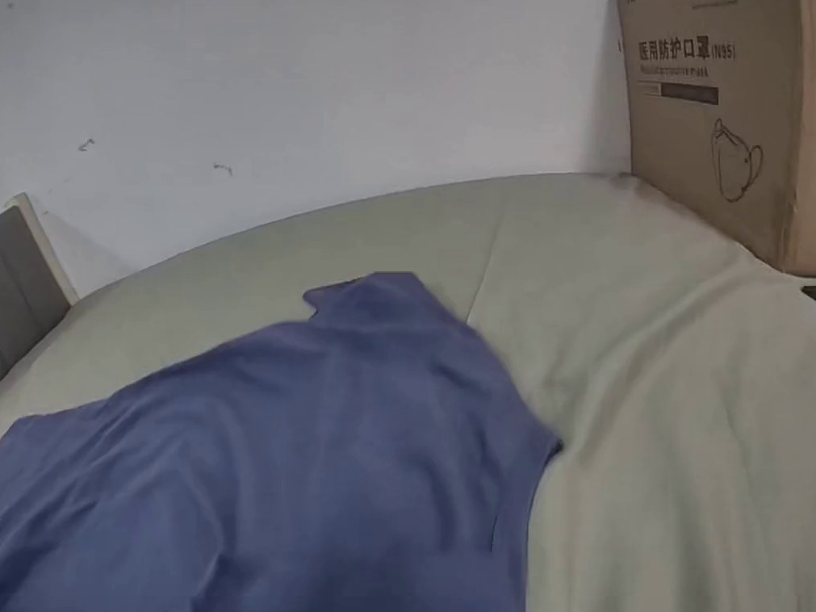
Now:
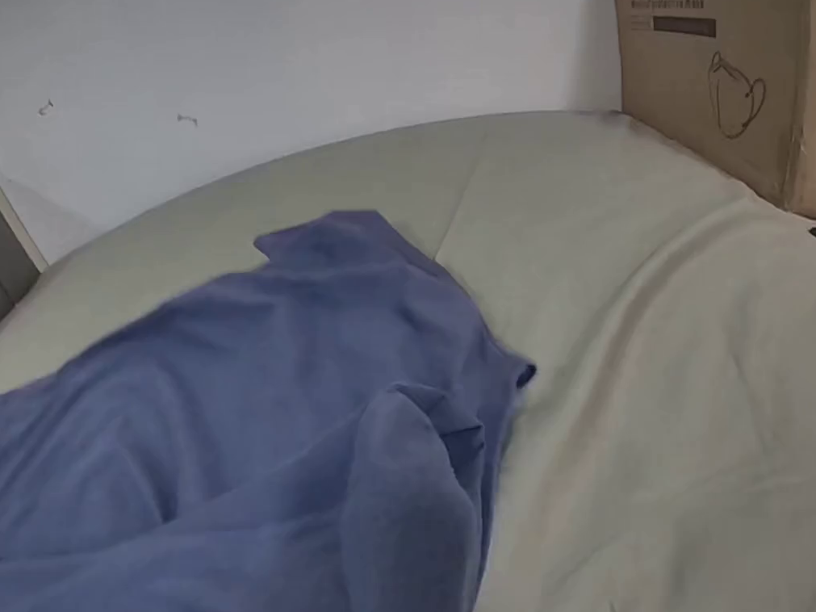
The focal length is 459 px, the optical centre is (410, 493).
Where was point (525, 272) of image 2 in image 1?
[545, 335]
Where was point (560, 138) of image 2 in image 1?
[575, 202]
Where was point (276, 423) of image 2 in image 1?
[322, 466]
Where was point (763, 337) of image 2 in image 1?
[759, 394]
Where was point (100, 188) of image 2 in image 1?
[134, 228]
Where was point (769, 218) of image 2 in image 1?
[764, 279]
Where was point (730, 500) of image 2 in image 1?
[726, 539]
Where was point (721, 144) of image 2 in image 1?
[726, 206]
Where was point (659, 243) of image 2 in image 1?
[666, 307]
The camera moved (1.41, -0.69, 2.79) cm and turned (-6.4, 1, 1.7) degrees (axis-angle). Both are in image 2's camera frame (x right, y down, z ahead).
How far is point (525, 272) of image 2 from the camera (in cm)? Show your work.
Same point in image 1: (545, 335)
Lens distortion: too large to triangulate
Depth by eye ≈ 30.0 cm
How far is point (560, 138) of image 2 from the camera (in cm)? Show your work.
Same point in image 1: (575, 202)
Lens distortion: too large to triangulate
Depth by eye ≈ 53.7 cm
